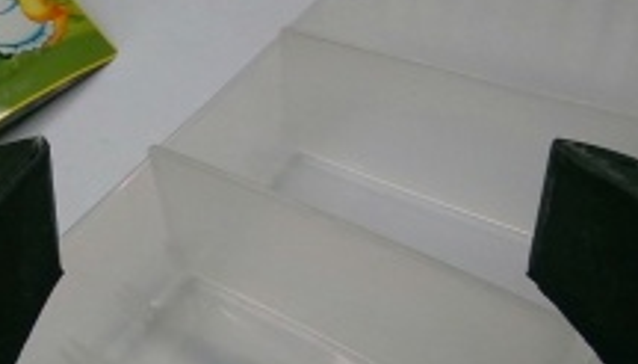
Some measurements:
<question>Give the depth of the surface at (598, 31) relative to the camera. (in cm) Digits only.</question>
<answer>23.5</answer>
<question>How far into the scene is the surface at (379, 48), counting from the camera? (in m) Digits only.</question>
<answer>0.278</answer>
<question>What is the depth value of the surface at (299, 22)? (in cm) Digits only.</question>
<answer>25.9</answer>
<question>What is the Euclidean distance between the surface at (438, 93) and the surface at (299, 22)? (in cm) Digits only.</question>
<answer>7.0</answer>
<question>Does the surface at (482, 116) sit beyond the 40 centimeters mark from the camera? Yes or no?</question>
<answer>No</answer>
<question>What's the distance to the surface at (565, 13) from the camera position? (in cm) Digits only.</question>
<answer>23.7</answer>
